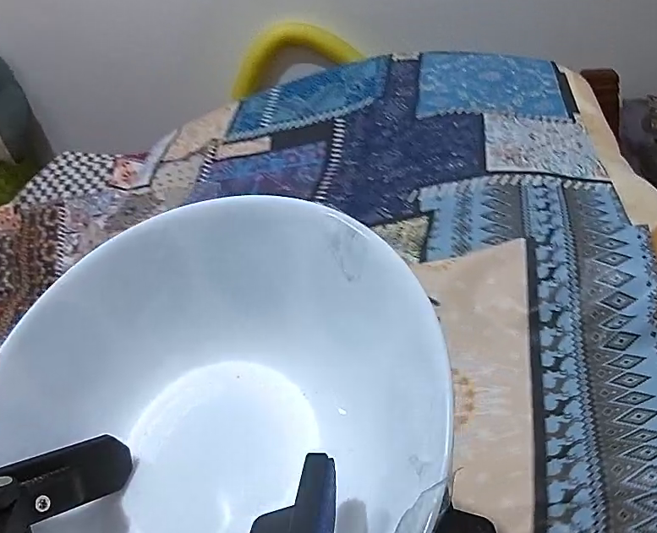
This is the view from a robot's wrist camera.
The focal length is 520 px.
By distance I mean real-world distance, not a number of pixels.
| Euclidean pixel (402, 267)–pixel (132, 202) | 71.0 centimeters |
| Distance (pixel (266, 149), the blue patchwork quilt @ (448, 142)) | 27.9 centimeters |
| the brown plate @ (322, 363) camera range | not found |
